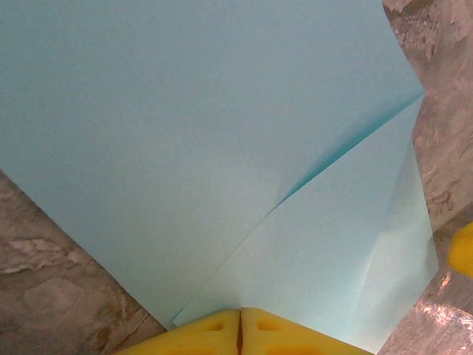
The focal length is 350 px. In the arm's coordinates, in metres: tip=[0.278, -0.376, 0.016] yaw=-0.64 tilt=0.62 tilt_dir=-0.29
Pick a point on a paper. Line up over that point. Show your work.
Paper: at (156, 115)
Where the gripper would land: (235, 325)
Error right in the picture: about -0.019 m
Error up in the picture: about 0.056 m
Picture right, in the arm's axes = (cos(yaw), sin(yaw)) = (cos(-0.64), sin(-0.64)) = (0.802, -0.597)
Picture up, in the arm's axes = (-sin(yaw), cos(yaw)) = (0.597, 0.802)
Move = error right * picture right + error up * picture up = -0.019 * (0.802, -0.597) + 0.056 * (0.597, 0.802) = (0.018, 0.056) m
Goal = tip + move = (0.278, -0.376) + (0.018, 0.056) = (0.296, -0.320) m
Length of the move = sqrt(0.018^2 + 0.056^2) = 0.059 m
Lined up to begin with (within 0.02 m)? 0.059 >= 0.02, so no
